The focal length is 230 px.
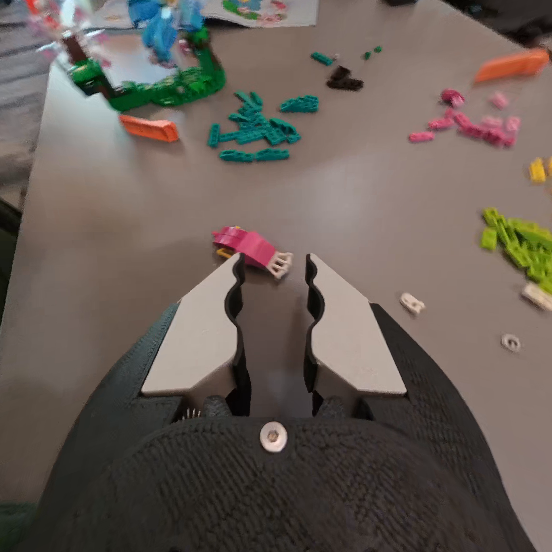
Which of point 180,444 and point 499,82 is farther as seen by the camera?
point 499,82

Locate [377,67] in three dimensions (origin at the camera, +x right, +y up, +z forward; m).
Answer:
(0.124, 0.253, 0.282)

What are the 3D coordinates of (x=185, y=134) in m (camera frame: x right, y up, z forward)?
(-0.099, 0.154, 0.252)

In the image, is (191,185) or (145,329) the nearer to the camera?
(145,329)

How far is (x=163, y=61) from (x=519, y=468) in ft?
1.332

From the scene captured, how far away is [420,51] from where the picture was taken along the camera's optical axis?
290 mm

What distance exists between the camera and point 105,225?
206 millimetres

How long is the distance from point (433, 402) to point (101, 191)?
290 millimetres

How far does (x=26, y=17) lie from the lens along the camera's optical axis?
2328 mm

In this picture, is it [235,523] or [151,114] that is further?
[151,114]

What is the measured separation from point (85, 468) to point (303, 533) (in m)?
0.046

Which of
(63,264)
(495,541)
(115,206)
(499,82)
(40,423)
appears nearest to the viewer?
(495,541)

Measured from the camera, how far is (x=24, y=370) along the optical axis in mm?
156

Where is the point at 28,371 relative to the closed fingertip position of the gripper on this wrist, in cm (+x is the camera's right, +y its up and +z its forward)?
(-16.6, -7.8, 0.3)

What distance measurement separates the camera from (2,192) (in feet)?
4.109

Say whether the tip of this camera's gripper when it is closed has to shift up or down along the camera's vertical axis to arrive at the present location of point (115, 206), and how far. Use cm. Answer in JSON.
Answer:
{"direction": "up", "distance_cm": 5.0}

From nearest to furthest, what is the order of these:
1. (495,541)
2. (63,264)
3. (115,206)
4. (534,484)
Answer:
(495,541) < (534,484) < (63,264) < (115,206)

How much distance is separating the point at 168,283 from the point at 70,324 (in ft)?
0.242

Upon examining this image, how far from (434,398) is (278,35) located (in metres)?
0.468

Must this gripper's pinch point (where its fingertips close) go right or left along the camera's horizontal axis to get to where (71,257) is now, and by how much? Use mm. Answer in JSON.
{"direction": "left", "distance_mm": 170}

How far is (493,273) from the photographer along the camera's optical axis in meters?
0.161

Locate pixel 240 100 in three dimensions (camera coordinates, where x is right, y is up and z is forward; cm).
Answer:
(-4.1, 20.7, 27.3)

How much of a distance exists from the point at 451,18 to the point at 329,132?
0.291m

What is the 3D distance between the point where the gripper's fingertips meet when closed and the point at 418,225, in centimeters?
11.9

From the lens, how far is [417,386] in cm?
6.4

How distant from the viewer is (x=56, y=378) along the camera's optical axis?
15.3 cm

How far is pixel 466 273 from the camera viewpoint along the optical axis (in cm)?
16.3
